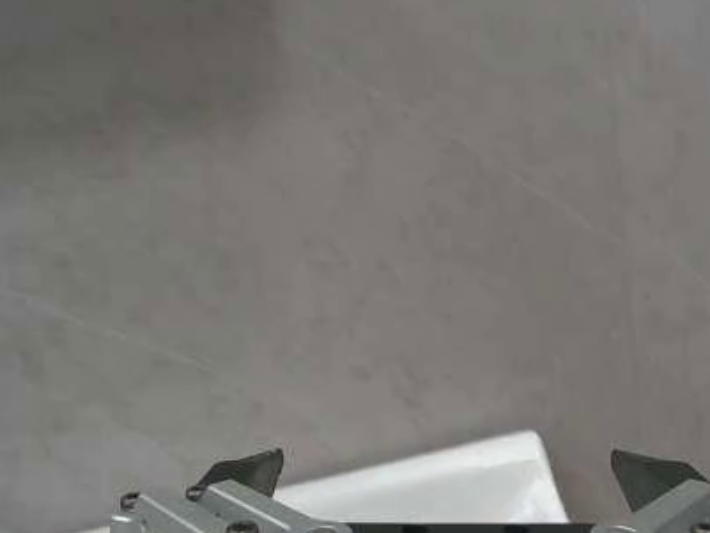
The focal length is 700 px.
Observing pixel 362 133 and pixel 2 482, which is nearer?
pixel 362 133

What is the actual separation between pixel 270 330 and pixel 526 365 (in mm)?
171

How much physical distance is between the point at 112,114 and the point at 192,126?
42mm

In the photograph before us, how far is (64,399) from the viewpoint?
44.4 centimetres

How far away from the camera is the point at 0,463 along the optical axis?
1.498ft

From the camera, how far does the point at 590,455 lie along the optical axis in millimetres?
481

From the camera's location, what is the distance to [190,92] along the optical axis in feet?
1.28

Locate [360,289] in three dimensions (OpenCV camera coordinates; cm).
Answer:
(0.4, 1.5, 43.1)

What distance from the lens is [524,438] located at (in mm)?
458

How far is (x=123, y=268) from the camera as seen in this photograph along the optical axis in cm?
41.9

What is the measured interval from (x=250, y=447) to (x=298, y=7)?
27.4 cm

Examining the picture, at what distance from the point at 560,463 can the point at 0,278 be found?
38.2cm

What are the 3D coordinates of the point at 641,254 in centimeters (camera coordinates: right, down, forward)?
(18.5, -0.8, 43.2)

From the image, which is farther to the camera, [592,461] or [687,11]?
[592,461]

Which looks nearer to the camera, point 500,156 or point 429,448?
point 500,156

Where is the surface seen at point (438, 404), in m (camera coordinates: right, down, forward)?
(0.056, 0.093, 0.460)

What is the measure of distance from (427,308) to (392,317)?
23mm

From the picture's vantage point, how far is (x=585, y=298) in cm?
44.1

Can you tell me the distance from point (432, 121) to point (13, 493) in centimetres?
36.1

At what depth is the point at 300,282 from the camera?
42.7 cm

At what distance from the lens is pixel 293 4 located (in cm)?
37.7
